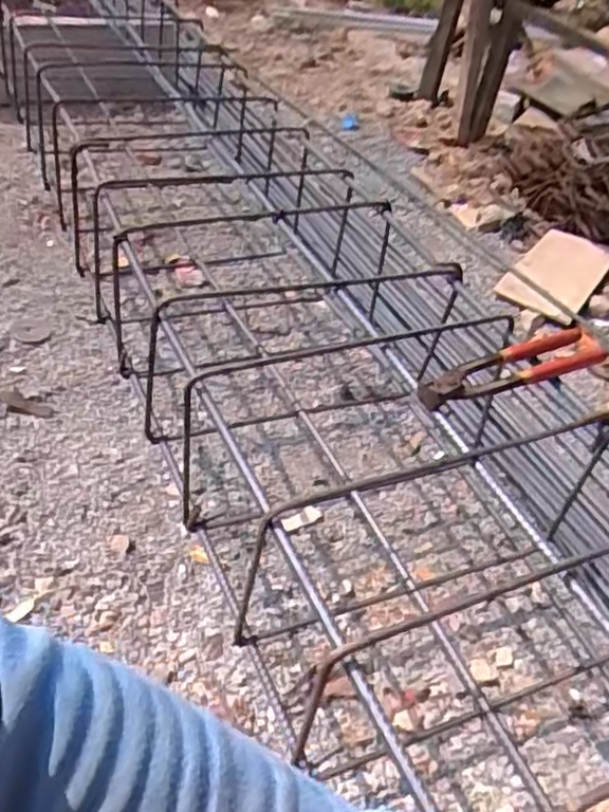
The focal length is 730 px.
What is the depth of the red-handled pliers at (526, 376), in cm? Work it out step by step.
Edge pixels: (417, 392), (598, 342)
Actual size across the view ≈ 17.6 cm
Size in pixels = sqrt((598 - 417)^2 + (392 - 342)^2) = 188 px
Distance from the camera = focal length * actual size / size in pixels = 730 * 17.6 / 188 = 68.3 cm
